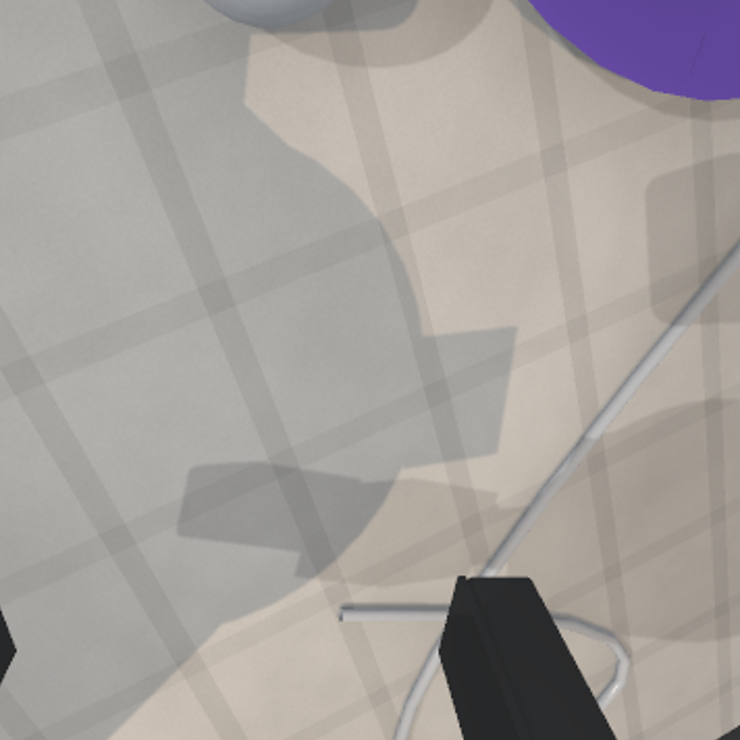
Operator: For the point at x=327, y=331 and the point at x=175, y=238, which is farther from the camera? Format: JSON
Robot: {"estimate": "point at x=327, y=331"}
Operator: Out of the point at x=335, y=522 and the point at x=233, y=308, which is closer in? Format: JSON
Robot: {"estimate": "point at x=233, y=308"}
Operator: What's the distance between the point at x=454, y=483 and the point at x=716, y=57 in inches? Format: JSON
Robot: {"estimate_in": 4.9}
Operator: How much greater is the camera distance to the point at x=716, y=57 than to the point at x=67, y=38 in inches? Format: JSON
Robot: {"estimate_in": 1.8}
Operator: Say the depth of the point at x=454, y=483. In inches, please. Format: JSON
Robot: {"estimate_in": 6.4}
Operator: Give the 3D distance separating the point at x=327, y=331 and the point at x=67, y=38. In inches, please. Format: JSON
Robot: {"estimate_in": 3.3}
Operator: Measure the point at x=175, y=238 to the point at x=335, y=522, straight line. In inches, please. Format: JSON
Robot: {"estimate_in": 3.5}
